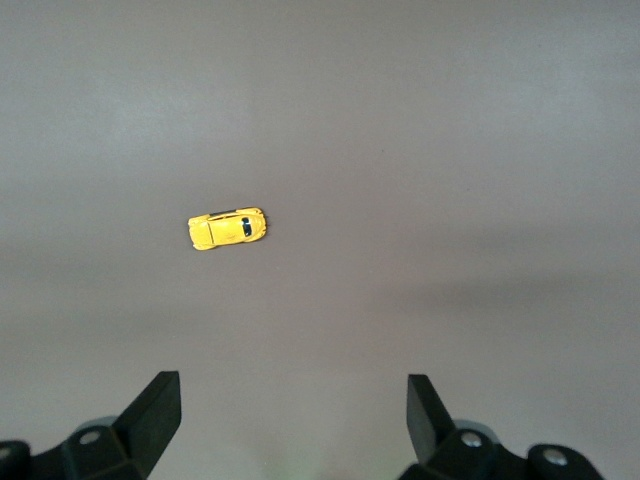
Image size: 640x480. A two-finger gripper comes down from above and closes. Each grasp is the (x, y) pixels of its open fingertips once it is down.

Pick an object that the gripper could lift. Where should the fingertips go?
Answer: [[224, 205], [234, 247]]

